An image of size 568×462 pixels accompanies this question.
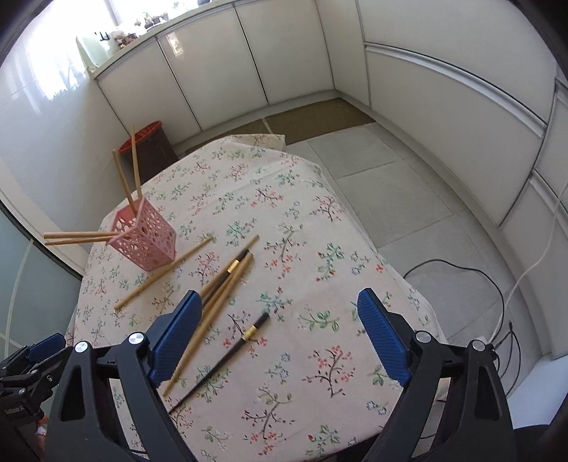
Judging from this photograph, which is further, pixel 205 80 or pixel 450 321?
pixel 205 80

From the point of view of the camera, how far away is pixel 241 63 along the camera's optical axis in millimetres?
845

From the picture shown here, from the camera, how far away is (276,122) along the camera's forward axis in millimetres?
1084

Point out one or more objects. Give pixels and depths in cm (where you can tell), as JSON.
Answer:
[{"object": "gold band", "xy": [250, 333]}, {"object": "pink perforated holder", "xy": [146, 242], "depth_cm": 28.4}]

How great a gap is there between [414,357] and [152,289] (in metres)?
0.366

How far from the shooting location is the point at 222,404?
18.9 cm

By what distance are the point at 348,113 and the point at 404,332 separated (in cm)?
117.6

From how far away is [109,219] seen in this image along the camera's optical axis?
0.498m

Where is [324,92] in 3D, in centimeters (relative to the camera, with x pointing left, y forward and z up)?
(-26.2, 108.1, 84.6)

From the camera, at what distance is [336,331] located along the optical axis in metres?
0.214

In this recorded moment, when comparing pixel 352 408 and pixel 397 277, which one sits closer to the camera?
pixel 352 408

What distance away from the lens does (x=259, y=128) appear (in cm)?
109.2

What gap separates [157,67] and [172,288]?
1.105m

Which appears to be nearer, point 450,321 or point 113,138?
point 450,321

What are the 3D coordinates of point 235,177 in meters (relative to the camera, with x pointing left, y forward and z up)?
(0.091, 0.427, 0.117)

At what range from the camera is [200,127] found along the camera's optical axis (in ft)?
3.541

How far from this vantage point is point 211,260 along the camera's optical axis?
1.029ft

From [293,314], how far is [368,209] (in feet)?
1.576
